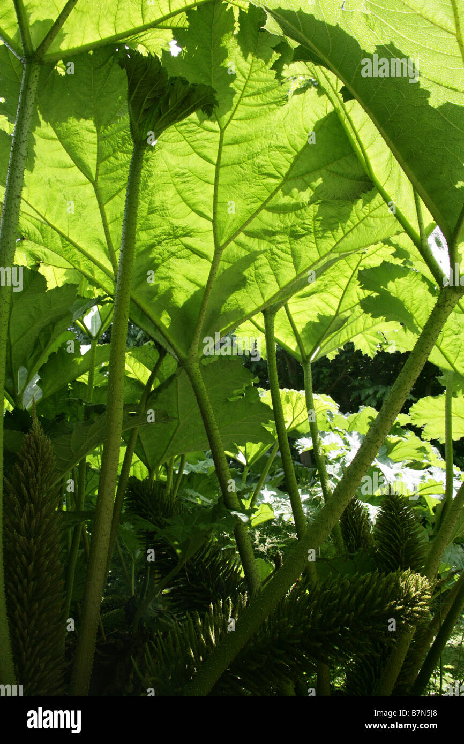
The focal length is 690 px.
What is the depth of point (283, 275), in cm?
219.0
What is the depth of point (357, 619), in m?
1.404
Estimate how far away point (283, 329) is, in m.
2.685
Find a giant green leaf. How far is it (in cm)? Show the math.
Location: (328, 312)
Edges: (261, 344), (391, 258)
Size in pixels = sqrt((391 - 261)^2 + (344 - 258)^2) = 156 px
Real size ≈ 59.3 cm
Distance = focal length * real size / size in pixels = 690 * 59.3 / 156 = 262.3 cm
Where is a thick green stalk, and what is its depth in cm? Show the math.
Location: (112, 435)
Edges: (82, 692), (142, 141)
Size in pixels = sqrt((142 - 82)^2 + (692 - 141)^2) = 554 px
Real size ≈ 123.2 cm
Distance = focal length * real size / size in pixels = 690 * 123.2 / 554 = 153.4 cm
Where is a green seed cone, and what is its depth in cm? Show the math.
Location: (35, 569)
Edges: (32, 417), (39, 694)
Size in pixels = sqrt((39 - 32)^2 + (694 - 417)^2) = 277 px
Real size ≈ 56.4 cm
Distance = focal length * real size / size in pixels = 690 * 56.4 / 277 = 140.5 cm
